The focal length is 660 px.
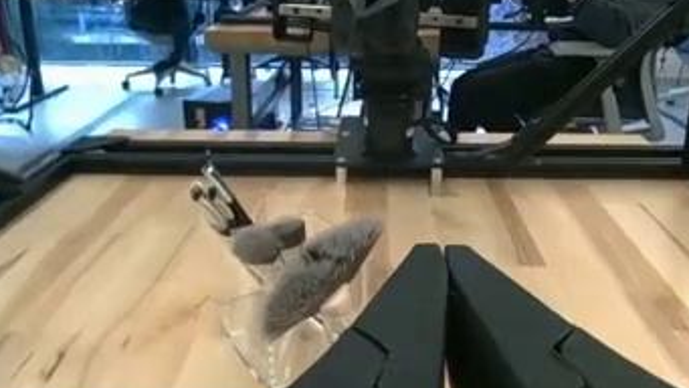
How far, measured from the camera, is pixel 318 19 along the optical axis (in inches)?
21.75

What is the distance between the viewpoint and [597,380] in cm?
6.2

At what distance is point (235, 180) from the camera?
2.427 ft

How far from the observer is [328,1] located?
1.846 feet

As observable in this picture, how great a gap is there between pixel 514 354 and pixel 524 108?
7.648 ft

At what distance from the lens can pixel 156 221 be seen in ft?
2.091

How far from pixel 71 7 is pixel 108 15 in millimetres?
238

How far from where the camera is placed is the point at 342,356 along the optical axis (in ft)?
0.228

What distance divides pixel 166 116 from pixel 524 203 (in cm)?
335.6

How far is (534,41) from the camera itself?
90.99 inches

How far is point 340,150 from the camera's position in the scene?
0.754 m

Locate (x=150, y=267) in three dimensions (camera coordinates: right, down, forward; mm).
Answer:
(-157, 60, 548)

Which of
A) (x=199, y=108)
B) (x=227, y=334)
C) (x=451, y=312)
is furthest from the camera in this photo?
(x=199, y=108)

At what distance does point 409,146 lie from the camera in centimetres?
74.5

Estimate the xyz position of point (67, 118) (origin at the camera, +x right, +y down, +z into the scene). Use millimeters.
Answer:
(-1602, -444, 3882)

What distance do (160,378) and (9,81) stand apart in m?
4.205

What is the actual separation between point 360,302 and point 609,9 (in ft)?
6.123

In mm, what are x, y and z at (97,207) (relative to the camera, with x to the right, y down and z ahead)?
(-245, 12, 671)

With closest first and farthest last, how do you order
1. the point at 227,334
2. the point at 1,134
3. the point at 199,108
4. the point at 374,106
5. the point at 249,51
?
the point at 227,334 < the point at 374,106 < the point at 249,51 < the point at 199,108 < the point at 1,134

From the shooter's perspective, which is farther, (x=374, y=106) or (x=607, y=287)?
(x=374, y=106)

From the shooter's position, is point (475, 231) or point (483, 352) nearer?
point (483, 352)

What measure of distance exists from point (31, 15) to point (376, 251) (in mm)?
4343

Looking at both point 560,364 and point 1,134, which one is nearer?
point 560,364
